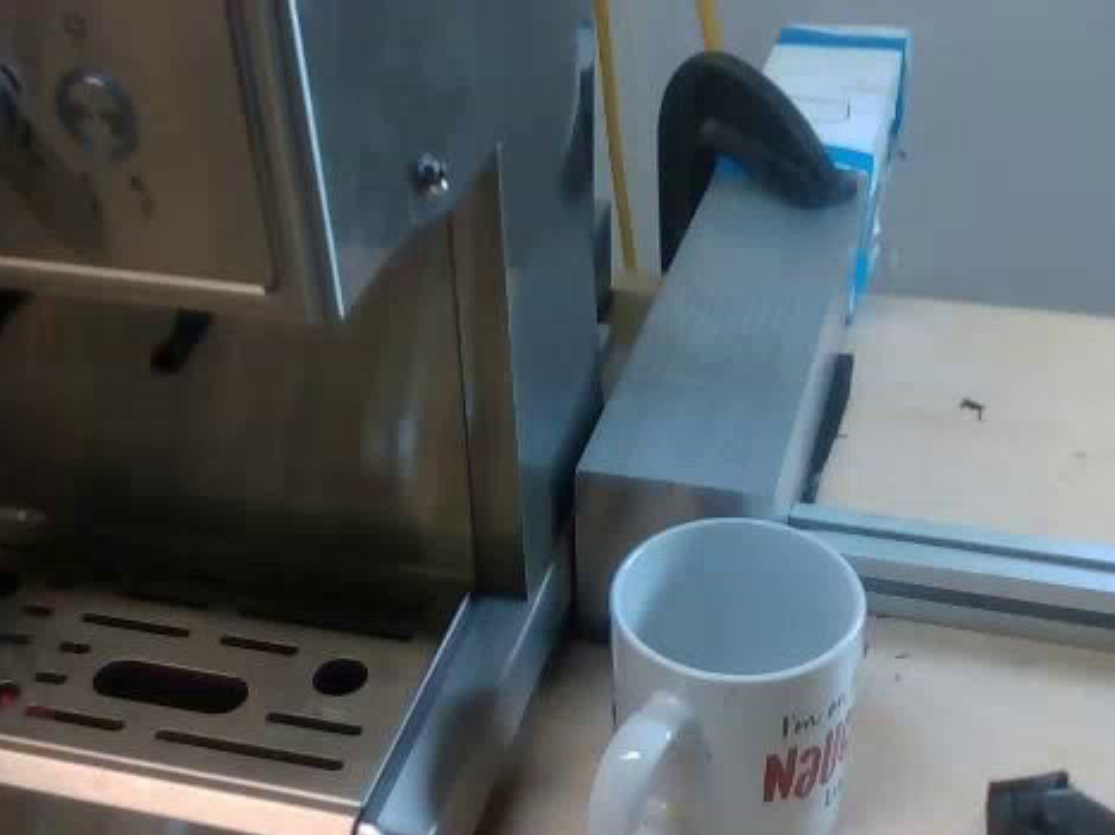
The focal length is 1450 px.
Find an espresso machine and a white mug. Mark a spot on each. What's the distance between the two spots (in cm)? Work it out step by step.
Espresso machine: pixel (175, 332), depth ≈ 50.2 cm
White mug: pixel (734, 614), depth ≈ 51.3 cm
Gap in the image plane ≈ 21.6 cm
Depth gap = 51.3 - 50.2 = 1.1 cm
Total distance = √(gap in the image plane² + depth gap²) = √(21.6² + 1.1²) = 21.6 cm
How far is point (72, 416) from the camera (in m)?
0.54
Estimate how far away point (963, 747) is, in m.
0.54
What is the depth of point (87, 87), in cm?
32.3
